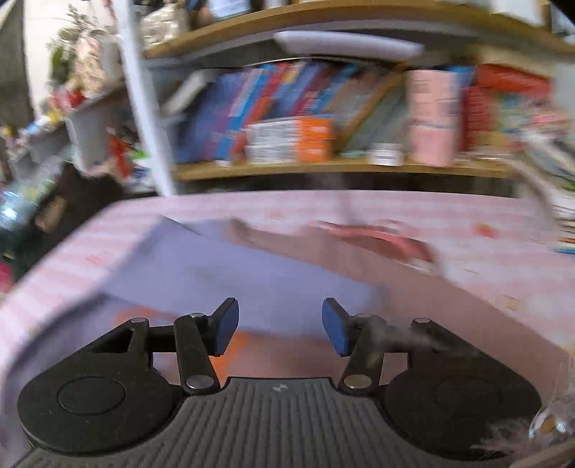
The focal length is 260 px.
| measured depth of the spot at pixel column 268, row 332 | 216 millimeters |
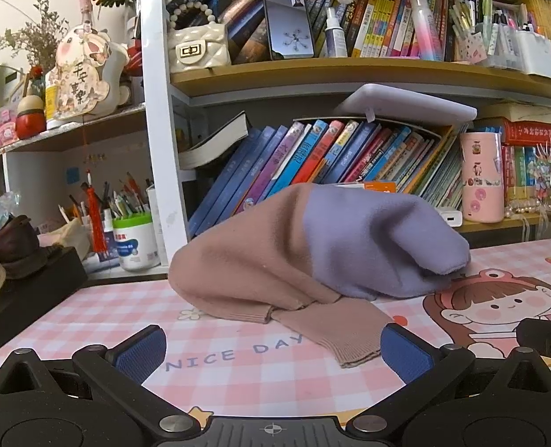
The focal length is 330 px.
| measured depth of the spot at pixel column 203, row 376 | 255 millimeters |
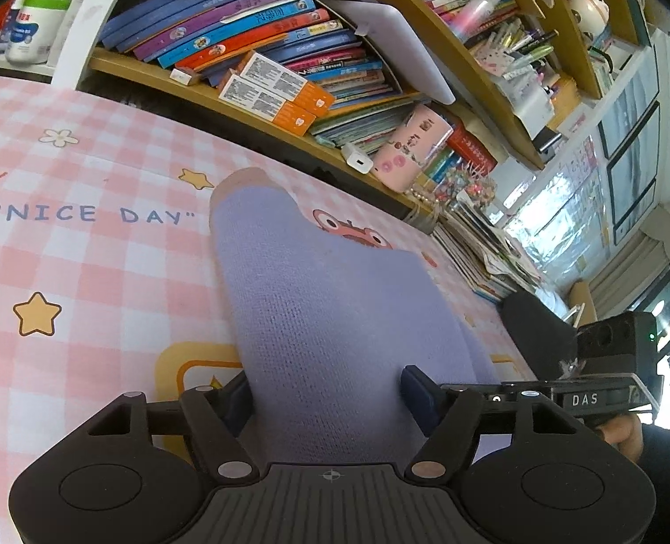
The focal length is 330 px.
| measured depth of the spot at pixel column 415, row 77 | 481 millimeters |
